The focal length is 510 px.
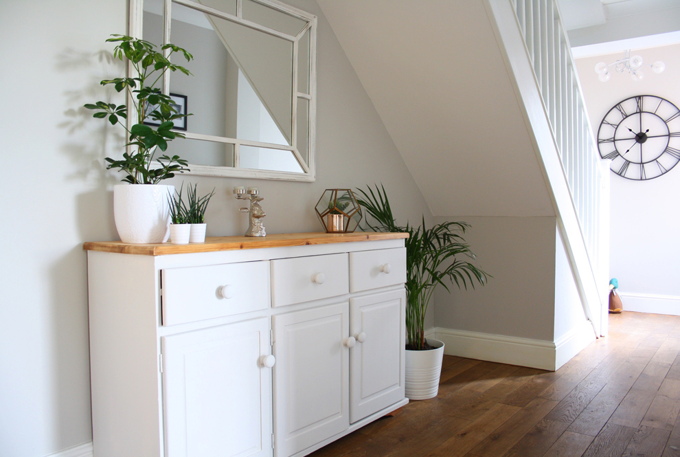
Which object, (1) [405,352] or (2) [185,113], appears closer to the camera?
(2) [185,113]

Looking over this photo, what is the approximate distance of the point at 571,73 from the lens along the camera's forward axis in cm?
299

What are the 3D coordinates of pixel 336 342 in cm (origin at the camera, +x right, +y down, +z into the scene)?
(-1, 42, 188)

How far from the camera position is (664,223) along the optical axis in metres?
4.55

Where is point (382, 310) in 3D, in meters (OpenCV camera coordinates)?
(0.18, 0.34, 2.12)

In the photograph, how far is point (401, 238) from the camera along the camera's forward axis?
225 centimetres

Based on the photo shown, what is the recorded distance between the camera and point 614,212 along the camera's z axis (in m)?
4.81

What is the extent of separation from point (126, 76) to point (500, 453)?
6.05ft

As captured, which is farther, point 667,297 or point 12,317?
point 667,297

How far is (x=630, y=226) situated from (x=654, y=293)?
64 cm

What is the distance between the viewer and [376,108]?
2.79 m

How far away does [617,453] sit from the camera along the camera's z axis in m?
1.83

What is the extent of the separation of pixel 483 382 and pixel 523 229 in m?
0.91

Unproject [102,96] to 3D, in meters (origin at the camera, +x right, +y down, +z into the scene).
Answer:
(-0.77, -0.42, 1.63)

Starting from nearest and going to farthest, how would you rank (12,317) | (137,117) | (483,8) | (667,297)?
1. (12,317)
2. (137,117)
3. (483,8)
4. (667,297)

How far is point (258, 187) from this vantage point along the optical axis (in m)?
2.14

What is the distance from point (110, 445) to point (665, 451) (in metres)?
1.91

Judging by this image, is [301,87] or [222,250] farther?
[301,87]

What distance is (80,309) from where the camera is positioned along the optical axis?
5.29ft

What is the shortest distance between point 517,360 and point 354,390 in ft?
4.55

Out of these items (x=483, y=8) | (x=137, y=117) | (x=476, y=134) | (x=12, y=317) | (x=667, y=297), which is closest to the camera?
(x=12, y=317)

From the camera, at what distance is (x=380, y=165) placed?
9.31ft

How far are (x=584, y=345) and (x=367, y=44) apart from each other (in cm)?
236
